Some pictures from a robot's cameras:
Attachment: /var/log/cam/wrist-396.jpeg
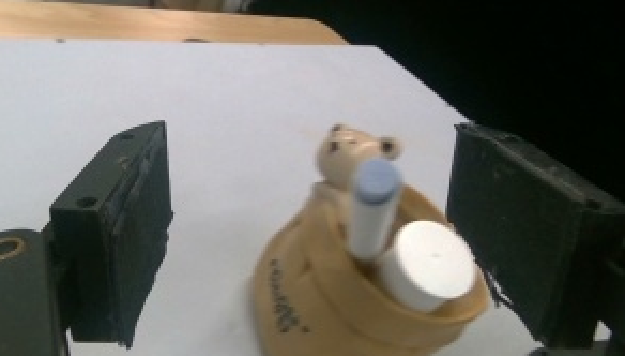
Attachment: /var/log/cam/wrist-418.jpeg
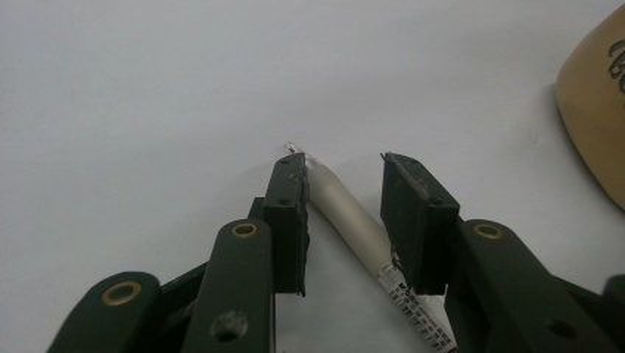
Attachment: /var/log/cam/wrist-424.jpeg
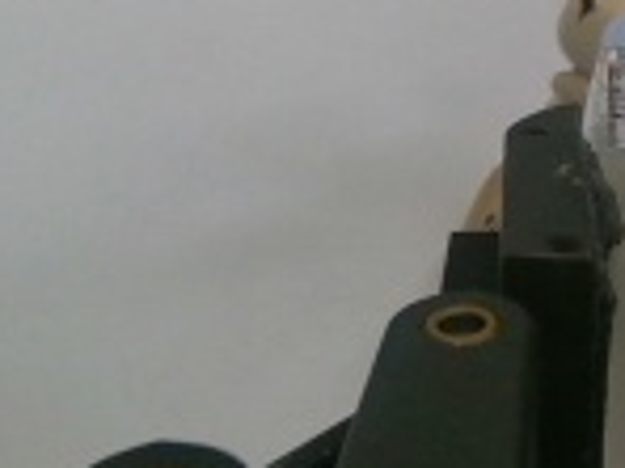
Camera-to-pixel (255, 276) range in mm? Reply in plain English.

The z-distance from the camera to pixel (255, 276) is 244 mm.

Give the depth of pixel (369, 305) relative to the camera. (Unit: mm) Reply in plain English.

In camera coordinates, pixel (369, 305) has a depth of 245 mm.

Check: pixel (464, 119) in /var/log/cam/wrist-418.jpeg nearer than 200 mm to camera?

yes

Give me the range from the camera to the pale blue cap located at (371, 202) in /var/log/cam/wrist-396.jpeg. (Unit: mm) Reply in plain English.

From the lens, the pale blue cap located at (371, 202) in /var/log/cam/wrist-396.jpeg is about 119 mm away.

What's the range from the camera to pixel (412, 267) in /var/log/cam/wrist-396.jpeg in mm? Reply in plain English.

By my estimate, pixel (412, 267) in /var/log/cam/wrist-396.jpeg is 151 mm from the camera.

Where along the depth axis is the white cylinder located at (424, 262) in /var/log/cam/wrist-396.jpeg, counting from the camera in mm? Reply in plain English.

The photo places the white cylinder located at (424, 262) in /var/log/cam/wrist-396.jpeg at a depth of 153 mm.

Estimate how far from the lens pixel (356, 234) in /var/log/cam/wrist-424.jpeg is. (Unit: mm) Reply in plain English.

The distance from the camera to pixel (356, 234) in /var/log/cam/wrist-424.jpeg is 260 mm.

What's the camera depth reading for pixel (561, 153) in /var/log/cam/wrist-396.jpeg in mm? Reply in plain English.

The estimated depth of pixel (561, 153) in /var/log/cam/wrist-396.jpeg from the camera is 1001 mm.

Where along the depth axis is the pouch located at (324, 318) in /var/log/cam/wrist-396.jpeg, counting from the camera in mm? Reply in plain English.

Relative to the camera, the pouch located at (324, 318) in /var/log/cam/wrist-396.jpeg sits at a depth of 176 mm.

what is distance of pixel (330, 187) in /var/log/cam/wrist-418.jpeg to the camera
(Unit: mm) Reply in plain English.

Relative to the camera, pixel (330, 187) in /var/log/cam/wrist-418.jpeg sits at a depth of 96 mm.

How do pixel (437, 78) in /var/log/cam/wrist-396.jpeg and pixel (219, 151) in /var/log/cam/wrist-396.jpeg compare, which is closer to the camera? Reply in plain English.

Between pixel (219, 151) in /var/log/cam/wrist-396.jpeg and pixel (437, 78) in /var/log/cam/wrist-396.jpeg, the nearer to the camera turns out to be pixel (219, 151) in /var/log/cam/wrist-396.jpeg.

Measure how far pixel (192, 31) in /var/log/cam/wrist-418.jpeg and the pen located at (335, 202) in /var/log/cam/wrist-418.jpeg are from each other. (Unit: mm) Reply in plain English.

Between pixel (192, 31) in /var/log/cam/wrist-418.jpeg and the pen located at (335, 202) in /var/log/cam/wrist-418.jpeg, the distance is 122 mm.

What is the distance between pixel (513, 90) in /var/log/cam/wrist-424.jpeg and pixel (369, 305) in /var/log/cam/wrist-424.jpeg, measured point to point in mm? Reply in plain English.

The Euclidean distance from pixel (513, 90) in /var/log/cam/wrist-424.jpeg to pixel (369, 305) in /var/log/cam/wrist-424.jpeg measures 112 mm.

